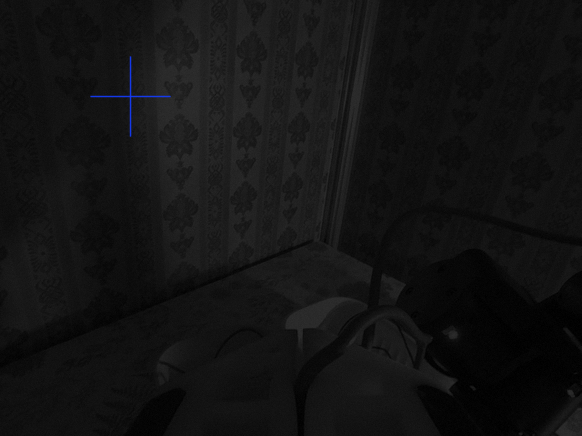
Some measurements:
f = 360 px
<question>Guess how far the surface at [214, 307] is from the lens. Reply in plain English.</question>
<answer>Looks like 64.0 cm.</answer>
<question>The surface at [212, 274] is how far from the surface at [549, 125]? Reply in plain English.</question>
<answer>About 67.1 cm.</answer>
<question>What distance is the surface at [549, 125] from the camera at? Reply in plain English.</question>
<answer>It's roughly 58.8 cm from the lens.</answer>
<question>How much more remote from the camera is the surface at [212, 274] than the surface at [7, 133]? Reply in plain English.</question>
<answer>About 31.6 cm further away.</answer>
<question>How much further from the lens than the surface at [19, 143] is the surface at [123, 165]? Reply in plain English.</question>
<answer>Looks like 9.8 cm.</answer>
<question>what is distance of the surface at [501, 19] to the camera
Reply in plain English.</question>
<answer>The depth is 60.3 cm.</answer>
